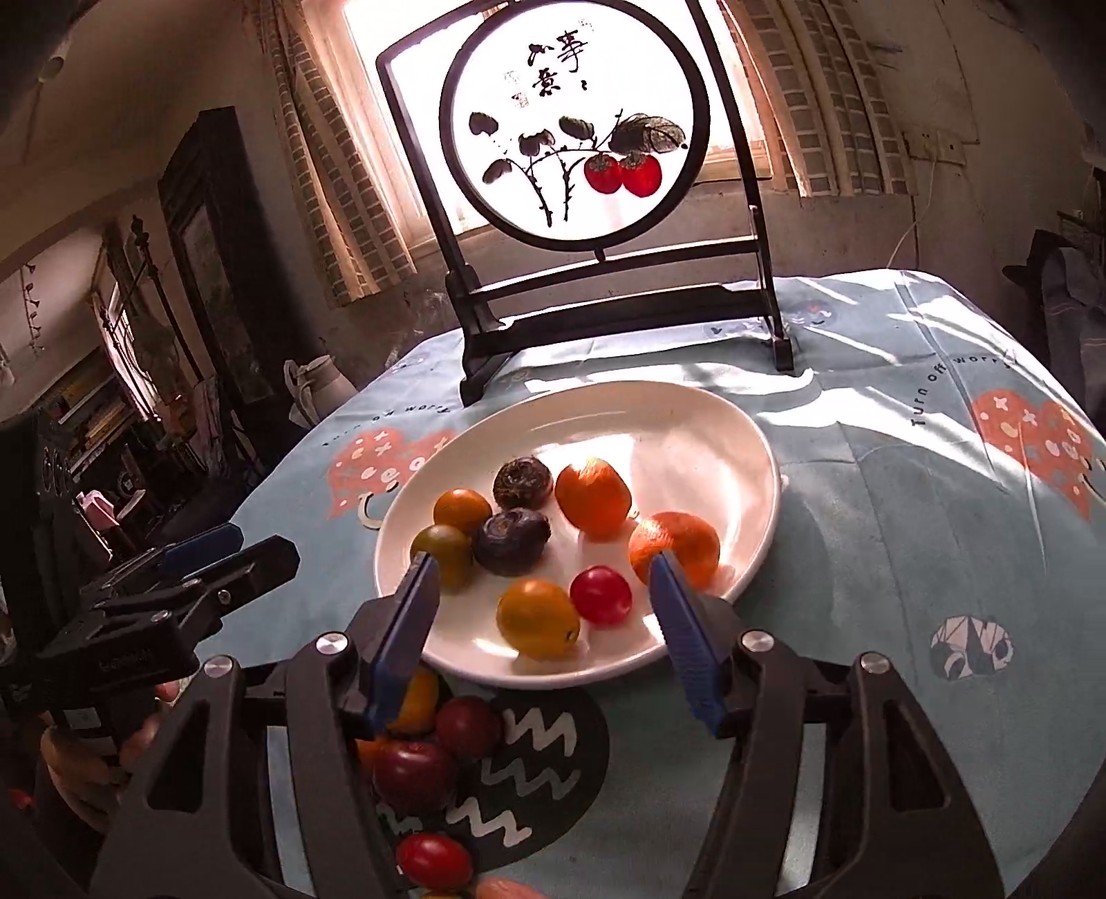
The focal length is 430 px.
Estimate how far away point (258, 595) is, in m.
0.12
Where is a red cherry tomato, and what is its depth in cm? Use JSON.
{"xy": [600, 595], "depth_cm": 18.9}
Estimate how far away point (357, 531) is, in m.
0.33
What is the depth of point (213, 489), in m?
1.49
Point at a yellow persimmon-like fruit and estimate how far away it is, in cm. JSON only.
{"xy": [538, 617], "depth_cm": 17.9}
